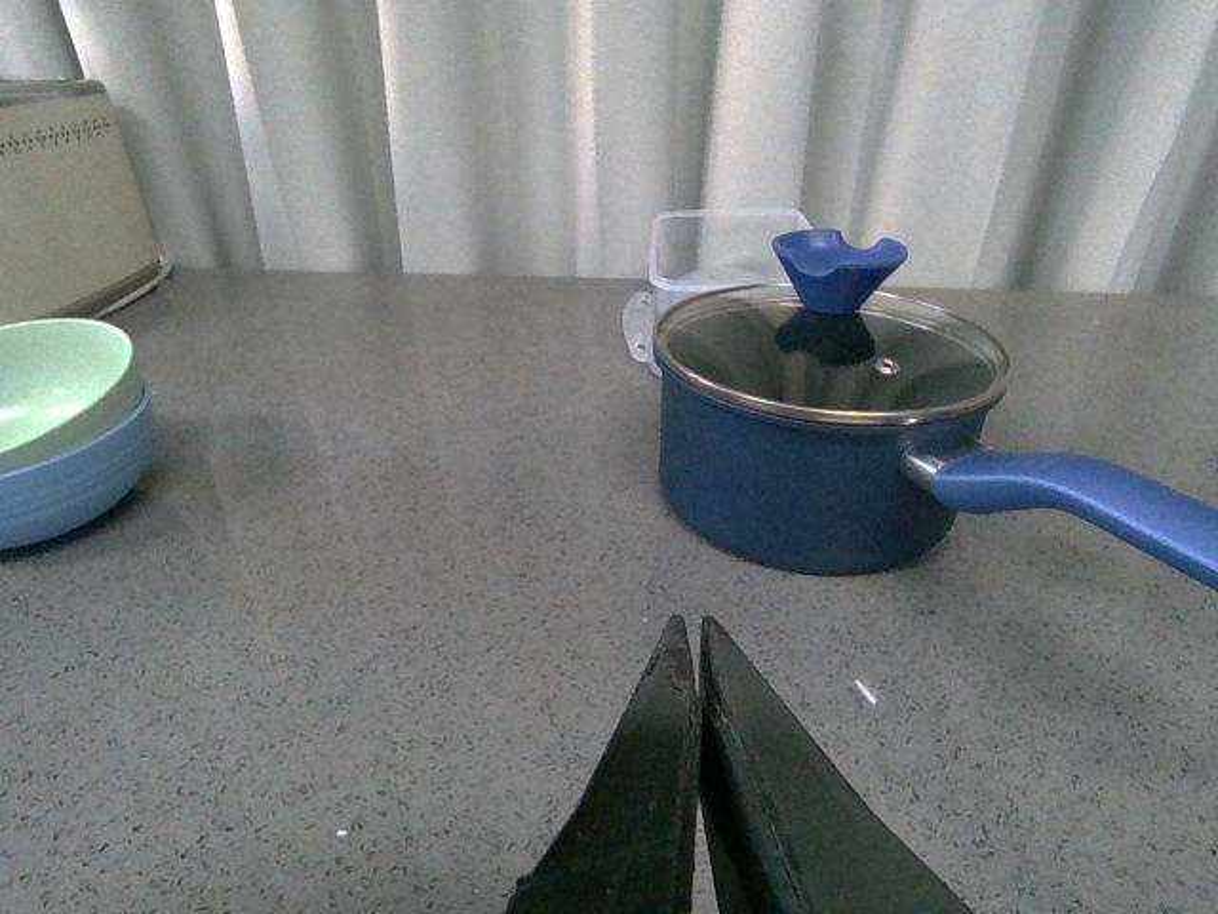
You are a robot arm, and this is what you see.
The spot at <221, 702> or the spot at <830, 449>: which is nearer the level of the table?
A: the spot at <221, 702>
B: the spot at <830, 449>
A
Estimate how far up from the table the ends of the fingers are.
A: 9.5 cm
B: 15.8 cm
B
